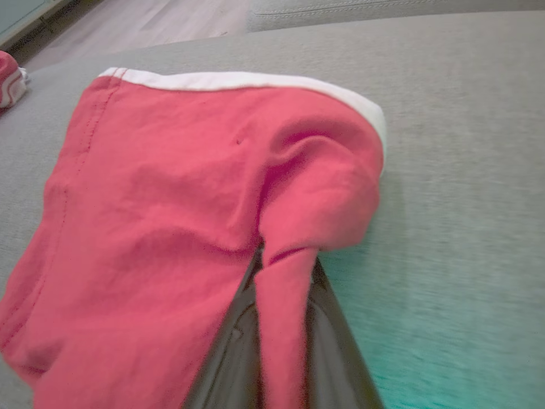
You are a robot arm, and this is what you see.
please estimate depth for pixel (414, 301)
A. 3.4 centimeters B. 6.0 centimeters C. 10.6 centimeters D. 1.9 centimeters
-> C
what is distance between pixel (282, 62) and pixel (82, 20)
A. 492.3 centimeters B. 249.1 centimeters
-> B
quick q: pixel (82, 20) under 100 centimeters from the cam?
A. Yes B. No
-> B
